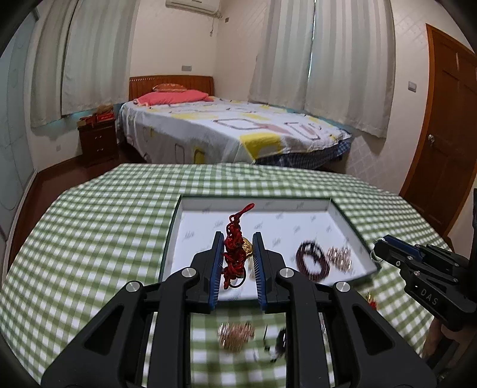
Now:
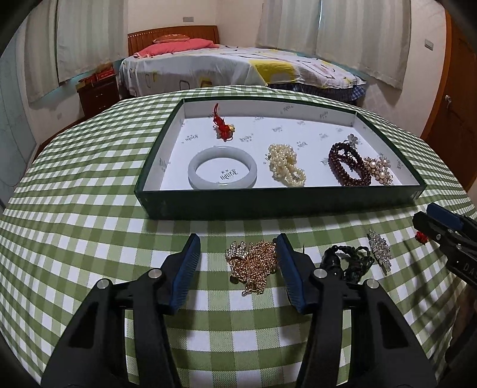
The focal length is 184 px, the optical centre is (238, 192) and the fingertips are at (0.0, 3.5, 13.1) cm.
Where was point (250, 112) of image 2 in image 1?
[237, 208]
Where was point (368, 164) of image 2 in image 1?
[331, 255]
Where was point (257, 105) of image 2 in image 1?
[243, 203]
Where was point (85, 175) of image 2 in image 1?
[103, 256]
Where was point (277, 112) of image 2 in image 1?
[260, 207]
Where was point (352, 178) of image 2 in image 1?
[312, 274]
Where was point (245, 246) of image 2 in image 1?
[229, 325]
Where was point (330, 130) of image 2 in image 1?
[304, 221]
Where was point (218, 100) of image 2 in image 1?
[211, 198]
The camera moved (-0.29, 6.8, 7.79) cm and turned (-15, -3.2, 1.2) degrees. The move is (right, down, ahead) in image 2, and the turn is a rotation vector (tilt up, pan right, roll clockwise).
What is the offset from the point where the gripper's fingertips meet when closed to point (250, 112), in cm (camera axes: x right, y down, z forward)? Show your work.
In image 1: (237, 208)
Lens distortion: too large to triangulate
Depth by eye ≈ 28.4 cm
Right of the camera ≈ 2.0 cm
Down from the camera ≈ -13.1 cm
Offset = (right, down, depth) − fingertips = (2.0, -13.1, 28.4) − (0.0, 3.5, 13.1) = (2.0, -16.6, 15.3) cm
Between the fingers? no
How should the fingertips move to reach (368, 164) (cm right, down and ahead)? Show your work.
In image 1: (331, 255)
Lens distortion: too large to triangulate
Depth by eye ≈ 20.4 cm
Right of the camera ≈ 17.8 cm
Down from the camera ≈ -3.8 cm
Offset = (right, down, depth) − fingertips = (17.8, -3.8, 20.4) − (0.0, 3.5, 13.1) = (17.8, -7.3, 7.3) cm
Between the fingers? no
